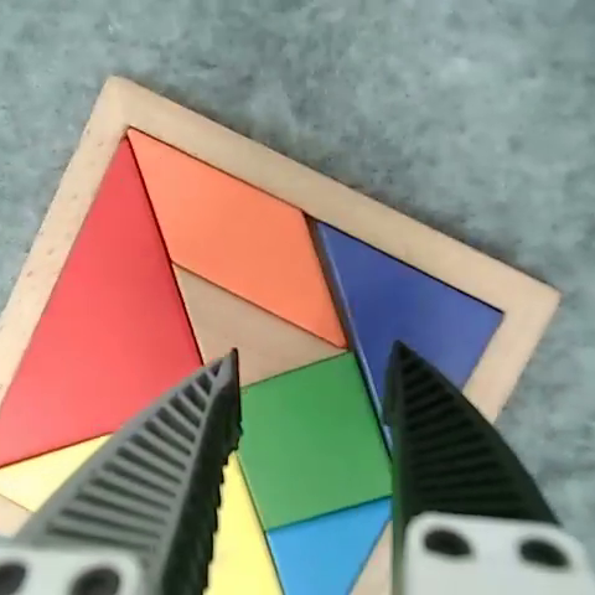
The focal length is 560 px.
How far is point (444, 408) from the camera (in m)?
0.105
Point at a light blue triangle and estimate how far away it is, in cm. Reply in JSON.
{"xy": [321, 552], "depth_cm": 14.3}
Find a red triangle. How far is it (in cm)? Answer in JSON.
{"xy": [113, 343], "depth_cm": 14.8}
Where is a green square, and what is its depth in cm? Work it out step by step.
Pixel: (314, 453)
Opposite edges: (287, 373), (330, 511)
Apparent size = sqrt((330 - 287)**2 + (511 - 373)**2) = 145 px
Actual size ~ 3.7 cm
Distance = focal length * actual size / apparent size = 560 * 3.7 / 145 = 14.3 cm
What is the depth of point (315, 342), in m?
0.141
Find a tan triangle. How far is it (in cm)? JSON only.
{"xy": [272, 346], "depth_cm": 14.2}
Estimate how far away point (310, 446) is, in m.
0.142
